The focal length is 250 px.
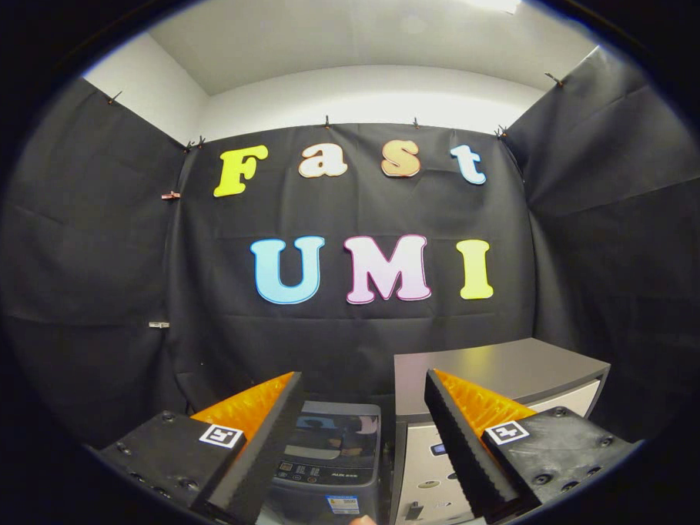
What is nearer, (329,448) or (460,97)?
(329,448)

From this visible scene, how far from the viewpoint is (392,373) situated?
946 mm

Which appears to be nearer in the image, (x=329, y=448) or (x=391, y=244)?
(x=329, y=448)

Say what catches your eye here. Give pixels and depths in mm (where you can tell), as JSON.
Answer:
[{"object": "pale cabinet-like appliance", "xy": [506, 376], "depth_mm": 346}, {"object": "washing machine", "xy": [331, 464]}]

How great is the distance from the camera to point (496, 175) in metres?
1.12

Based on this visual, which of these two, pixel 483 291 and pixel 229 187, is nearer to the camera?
pixel 483 291

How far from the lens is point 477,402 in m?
0.09

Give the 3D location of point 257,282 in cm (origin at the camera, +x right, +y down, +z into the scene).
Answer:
(-40.4, 9.5, 104.8)

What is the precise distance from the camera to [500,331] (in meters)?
0.95

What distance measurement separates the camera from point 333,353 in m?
0.97

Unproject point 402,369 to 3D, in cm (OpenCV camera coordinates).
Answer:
(11.1, 26.6, 49.5)

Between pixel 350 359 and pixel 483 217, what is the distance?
3.184ft

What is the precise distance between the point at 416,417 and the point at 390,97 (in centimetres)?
182.2

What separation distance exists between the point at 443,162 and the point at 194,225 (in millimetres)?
1338

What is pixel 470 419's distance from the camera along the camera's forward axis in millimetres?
79

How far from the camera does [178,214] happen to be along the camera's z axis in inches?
43.12

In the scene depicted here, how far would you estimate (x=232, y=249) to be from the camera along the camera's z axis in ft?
3.56

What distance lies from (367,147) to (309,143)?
0.32 m
